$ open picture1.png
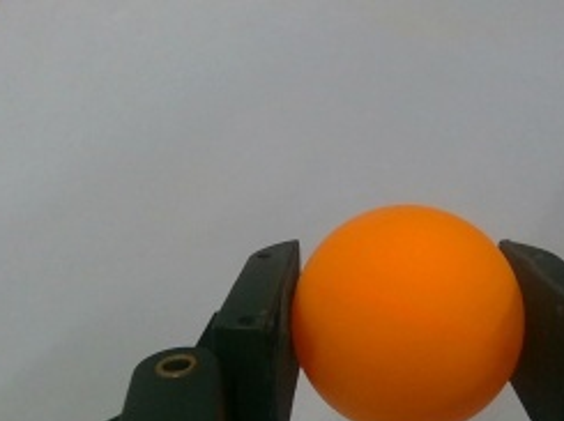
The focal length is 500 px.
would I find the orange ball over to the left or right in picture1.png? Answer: Right
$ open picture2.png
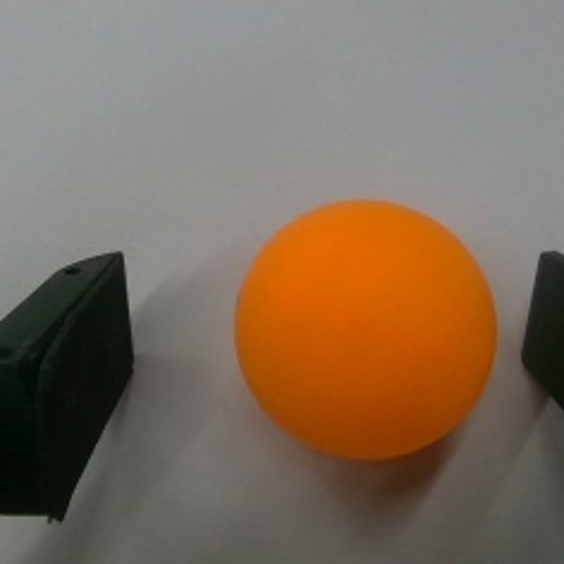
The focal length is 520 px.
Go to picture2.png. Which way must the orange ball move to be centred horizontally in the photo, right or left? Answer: Left
